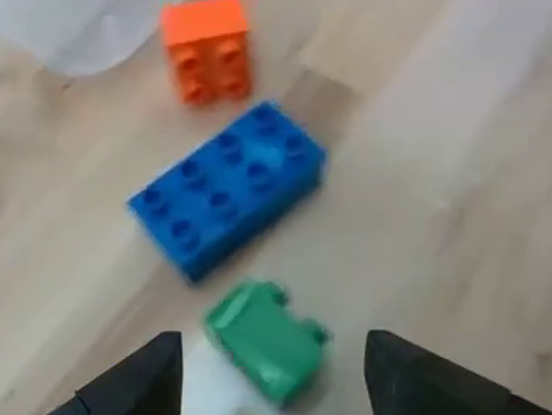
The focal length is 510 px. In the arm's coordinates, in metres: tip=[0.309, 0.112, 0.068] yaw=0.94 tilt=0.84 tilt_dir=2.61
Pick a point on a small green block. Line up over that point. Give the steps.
Small green block: at (265, 345)
Going straight down, the gripper lands at: (275, 393)
Error right in the picture ≈ -0.002 m
Error up in the picture ≈ 0.013 m
Picture right, in the arm's axes = (cos(yaw), sin(yaw)) = (cos(0.94), sin(0.94)) = (0.590, 0.808)
Picture up, in the arm's axes = (-sin(yaw), cos(yaw)) = (-0.808, 0.590)
Move = error right × picture right + error up × picture up = -0.002 × (0.590, 0.808) + 0.013 × (-0.808, 0.590) = (-0.012, 0.006) m
New position = tip + move = (0.309, 0.112) + (-0.012, 0.006) = (0.297, 0.118) m
Distance to move = √((-0.012)² + 0.006²) = 0.013 m
Already lined up (within 0.02 m)? 0.013 < 0.02, so yes
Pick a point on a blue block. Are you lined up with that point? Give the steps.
Blue block: at (230, 186)
Going straight down, the gripper lands at: (275, 393)
Error right in the picture ≈ -0.013 m
Error up in the picture ≈ 0.072 m
Picture right, in the arm's axes = (cos(yaw), sin(yaw)) = (cos(0.94), sin(0.94)) = (0.590, 0.808)
Picture up, in the arm's axes = (-sin(yaw), cos(yaw)) = (-0.808, 0.590)
Move = error right × picture right + error up × picture up = -0.013 × (0.590, 0.808) + 0.072 × (-0.808, 0.590) = (-0.066, 0.032) m
New position = tip + move = (0.309, 0.112) + (-0.066, 0.032) = (0.243, 0.144) m
Distance to move = √((-0.066)² + 0.032²) = 0.073 m
Lined up (within 0.02 m)? 0.073 ≥ 0.02, so no
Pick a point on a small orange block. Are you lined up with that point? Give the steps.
Small orange block: at (208, 46)
Going straight down, the gripper lands at: (275, 393)
Error right in the picture ≈ -0.020 m
Error up in the picture ≈ 0.125 m
Picture right, in the arm's axes = (cos(yaw), sin(yaw)) = (cos(0.94), sin(0.94)) = (0.590, 0.808)
Picture up, in the arm's axes = (-sin(yaw), cos(yaw)) = (-0.808, 0.590)
Move = error right × picture right + error up × picture up = -0.020 × (0.590, 0.808) + 0.125 × (-0.808, 0.590) = (-0.113, 0.058) m
New position = tip + move = (0.309, 0.112) + (-0.113, 0.058) = (0.196, 0.170) m
Distance to move = √((-0.113)² + 0.058²) = 0.127 m
Lined up (within 0.02 m)? 0.127 ≥ 0.02, so no
